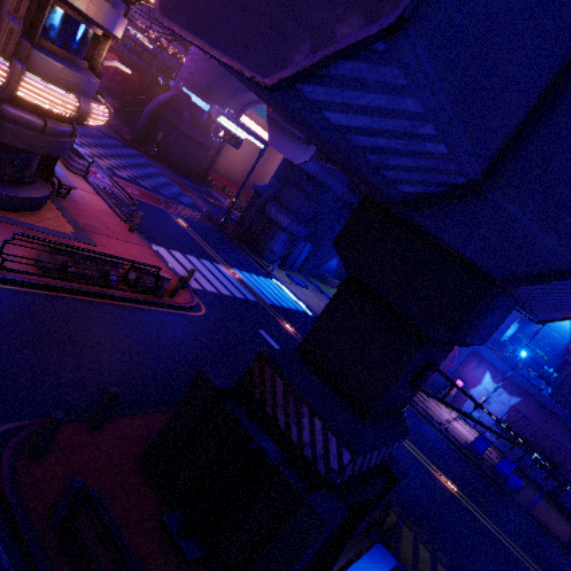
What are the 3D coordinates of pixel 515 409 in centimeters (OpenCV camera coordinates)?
(1527, 821, 2602)

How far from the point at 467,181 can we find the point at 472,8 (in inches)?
84.3

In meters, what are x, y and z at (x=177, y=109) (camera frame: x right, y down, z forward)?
(-10.42, -17.30, 47.57)

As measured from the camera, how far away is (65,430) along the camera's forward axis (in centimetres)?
924

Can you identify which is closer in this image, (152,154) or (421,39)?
(421,39)

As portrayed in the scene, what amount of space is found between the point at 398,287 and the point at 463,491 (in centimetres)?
1505

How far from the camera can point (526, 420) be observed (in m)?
25.1

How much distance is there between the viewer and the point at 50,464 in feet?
27.3

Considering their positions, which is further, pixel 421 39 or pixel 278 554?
pixel 278 554

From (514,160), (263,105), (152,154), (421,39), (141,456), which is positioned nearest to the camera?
(421,39)

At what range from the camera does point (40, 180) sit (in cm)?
1934

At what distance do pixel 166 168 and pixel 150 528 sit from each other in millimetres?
41506

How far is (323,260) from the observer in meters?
38.9

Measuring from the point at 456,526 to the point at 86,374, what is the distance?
13.6m

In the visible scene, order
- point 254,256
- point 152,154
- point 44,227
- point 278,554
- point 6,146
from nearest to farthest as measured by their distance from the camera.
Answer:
point 278,554
point 6,146
point 44,227
point 254,256
point 152,154

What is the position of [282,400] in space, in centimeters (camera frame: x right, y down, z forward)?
(-4, 230, 834)

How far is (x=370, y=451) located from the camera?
304 inches

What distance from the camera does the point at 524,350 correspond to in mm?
24738

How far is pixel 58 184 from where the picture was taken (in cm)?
2100

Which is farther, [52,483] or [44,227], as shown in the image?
[44,227]

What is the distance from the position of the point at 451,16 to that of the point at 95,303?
553 inches

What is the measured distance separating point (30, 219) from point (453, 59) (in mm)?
17472

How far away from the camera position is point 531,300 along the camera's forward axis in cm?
759
